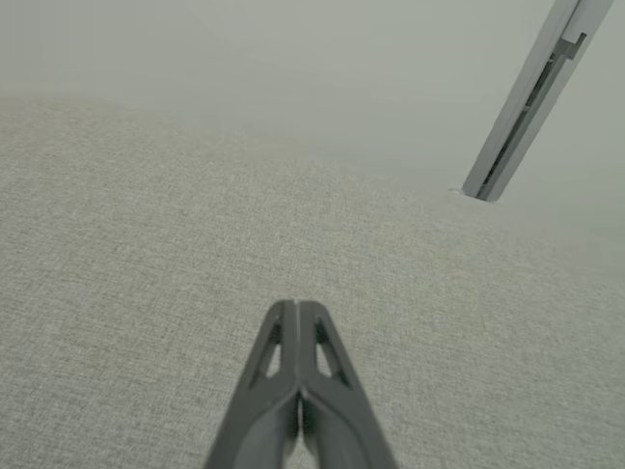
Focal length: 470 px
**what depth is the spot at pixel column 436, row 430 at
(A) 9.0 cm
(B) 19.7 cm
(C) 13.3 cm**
B

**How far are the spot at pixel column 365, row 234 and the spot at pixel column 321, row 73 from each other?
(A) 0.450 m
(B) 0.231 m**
A

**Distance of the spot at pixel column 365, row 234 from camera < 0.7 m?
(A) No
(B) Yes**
B

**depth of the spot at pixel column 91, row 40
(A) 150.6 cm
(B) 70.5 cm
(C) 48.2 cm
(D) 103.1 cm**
B

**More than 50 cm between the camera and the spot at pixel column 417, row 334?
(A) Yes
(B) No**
B

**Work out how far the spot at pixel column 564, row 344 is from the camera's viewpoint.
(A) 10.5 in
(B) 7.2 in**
A

